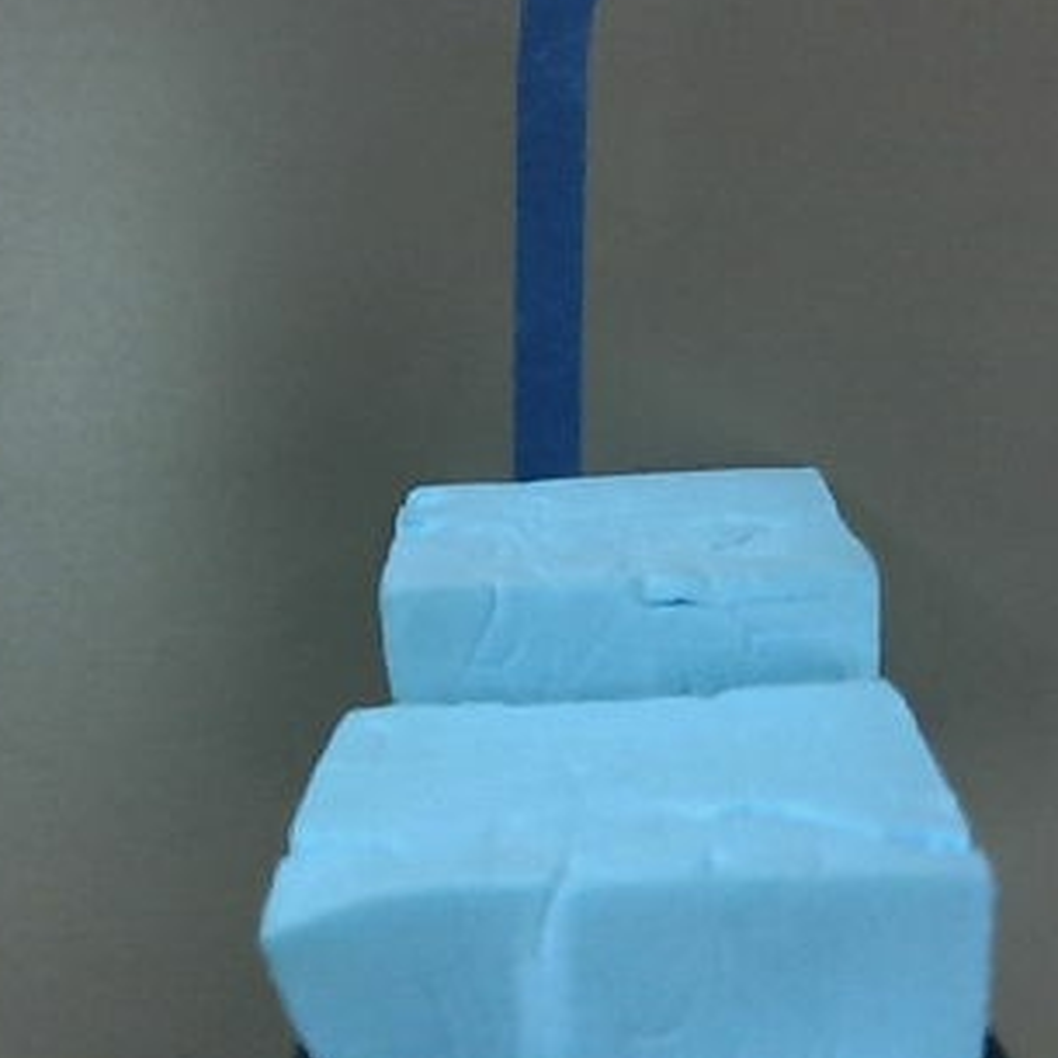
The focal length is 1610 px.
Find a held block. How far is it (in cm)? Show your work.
Position in the image: (629, 1000)
Endpoints: (289, 1005), (983, 1005)
Span in the image = 983 - 289 = 694 px
True span: about 5.6 cm
Distance from the camera = focal length * true span / span in the image = 1610 * 5.6 / 694 = 13.0 cm
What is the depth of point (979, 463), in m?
0.24
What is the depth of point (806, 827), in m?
0.14
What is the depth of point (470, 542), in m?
0.20
